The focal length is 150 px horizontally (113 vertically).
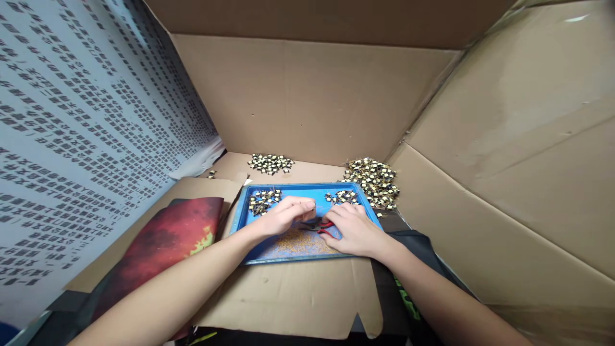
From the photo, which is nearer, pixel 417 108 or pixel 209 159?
pixel 417 108

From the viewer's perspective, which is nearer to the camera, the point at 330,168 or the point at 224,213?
the point at 224,213

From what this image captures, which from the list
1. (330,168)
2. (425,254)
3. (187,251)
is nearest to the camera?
(187,251)

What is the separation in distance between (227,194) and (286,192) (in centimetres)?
16.0

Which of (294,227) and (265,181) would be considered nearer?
(294,227)

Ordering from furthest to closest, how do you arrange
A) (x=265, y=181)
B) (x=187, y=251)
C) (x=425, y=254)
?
(x=265, y=181)
(x=425, y=254)
(x=187, y=251)

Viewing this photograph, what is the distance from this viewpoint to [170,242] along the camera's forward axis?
11.60 inches

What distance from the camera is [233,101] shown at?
42.6cm

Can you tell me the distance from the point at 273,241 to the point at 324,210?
15.2 centimetres

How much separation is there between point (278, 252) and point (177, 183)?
390mm

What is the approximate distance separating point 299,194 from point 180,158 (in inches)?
15.28

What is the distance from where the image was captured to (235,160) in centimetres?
55.9

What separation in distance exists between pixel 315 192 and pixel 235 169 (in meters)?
0.289

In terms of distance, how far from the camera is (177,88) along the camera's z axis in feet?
1.402

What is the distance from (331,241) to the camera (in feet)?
1.016

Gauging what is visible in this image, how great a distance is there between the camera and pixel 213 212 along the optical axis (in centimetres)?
33.3

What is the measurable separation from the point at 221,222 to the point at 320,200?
0.838 ft

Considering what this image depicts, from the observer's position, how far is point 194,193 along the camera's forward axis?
16.25 inches

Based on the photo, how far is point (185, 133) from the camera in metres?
0.475

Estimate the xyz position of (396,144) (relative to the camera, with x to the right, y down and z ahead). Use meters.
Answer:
(0.267, -0.114, 0.449)

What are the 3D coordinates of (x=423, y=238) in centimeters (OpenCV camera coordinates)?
(27.4, 19.9, 35.7)

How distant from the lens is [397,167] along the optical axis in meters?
0.449

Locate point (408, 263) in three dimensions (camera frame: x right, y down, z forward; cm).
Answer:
(17.3, 20.1, 25.8)
